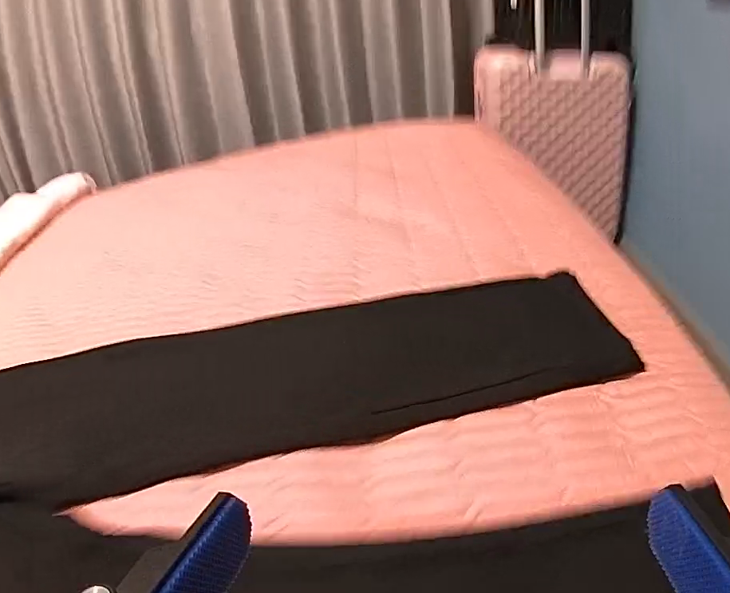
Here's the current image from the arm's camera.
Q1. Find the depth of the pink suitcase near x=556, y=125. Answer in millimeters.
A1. Approximately 1209mm

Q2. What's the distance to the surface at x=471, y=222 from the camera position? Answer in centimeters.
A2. Approximately 60.6cm

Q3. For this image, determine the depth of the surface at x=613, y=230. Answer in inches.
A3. Approximately 53.1in

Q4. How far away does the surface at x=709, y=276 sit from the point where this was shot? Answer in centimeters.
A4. Approximately 98.0cm

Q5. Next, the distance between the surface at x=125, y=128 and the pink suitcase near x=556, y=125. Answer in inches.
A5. Approximately 55.5in

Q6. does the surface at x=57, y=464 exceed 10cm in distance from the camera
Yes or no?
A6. Yes

